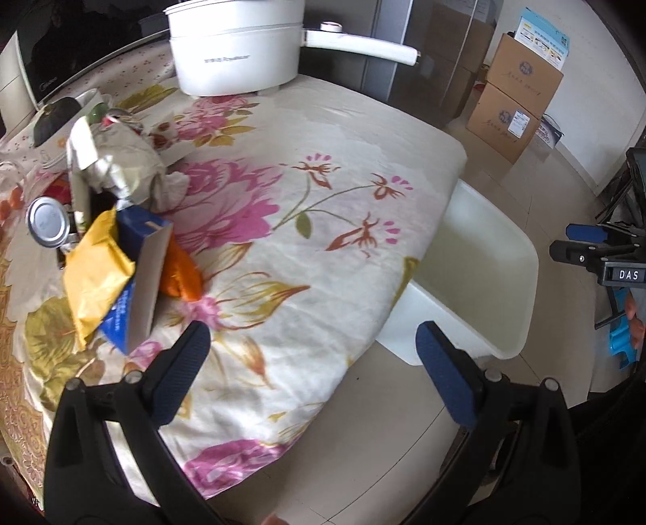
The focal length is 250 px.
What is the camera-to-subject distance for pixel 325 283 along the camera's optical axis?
0.573 ft

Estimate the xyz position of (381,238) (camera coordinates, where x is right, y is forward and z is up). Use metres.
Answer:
(0.057, 0.197, 0.012)

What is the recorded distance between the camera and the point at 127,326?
125 mm

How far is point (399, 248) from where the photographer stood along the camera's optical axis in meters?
0.193

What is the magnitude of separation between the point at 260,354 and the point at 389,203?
169 millimetres

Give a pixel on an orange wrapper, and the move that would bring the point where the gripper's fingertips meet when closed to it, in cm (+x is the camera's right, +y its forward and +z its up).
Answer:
(180, 271), offset (-9.2, 2.5, 2.3)

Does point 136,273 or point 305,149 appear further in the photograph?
point 305,149

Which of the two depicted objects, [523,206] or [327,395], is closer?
[327,395]

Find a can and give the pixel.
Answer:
[47, 220]

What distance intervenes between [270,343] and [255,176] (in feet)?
0.510

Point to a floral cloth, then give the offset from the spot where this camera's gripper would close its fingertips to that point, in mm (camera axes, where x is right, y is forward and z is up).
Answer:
(323, 202), offset (10, 84, 80)

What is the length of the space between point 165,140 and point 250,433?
30.1cm

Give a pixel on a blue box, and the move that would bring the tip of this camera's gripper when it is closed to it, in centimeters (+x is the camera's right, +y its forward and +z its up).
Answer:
(137, 283), offset (-10.7, -0.5, 1.7)

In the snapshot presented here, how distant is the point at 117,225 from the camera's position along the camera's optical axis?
0.120 meters

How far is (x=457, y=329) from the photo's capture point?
226 millimetres

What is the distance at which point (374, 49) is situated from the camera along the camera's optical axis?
12.00 inches

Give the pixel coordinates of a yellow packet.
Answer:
(95,275)

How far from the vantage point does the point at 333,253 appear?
188 mm

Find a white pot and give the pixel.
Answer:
(234,45)

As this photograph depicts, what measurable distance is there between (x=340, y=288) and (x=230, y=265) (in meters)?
0.082

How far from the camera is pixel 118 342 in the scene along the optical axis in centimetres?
12.5

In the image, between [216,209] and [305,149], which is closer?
[216,209]

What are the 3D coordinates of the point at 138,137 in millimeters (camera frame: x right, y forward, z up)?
(-130, 137, 88)
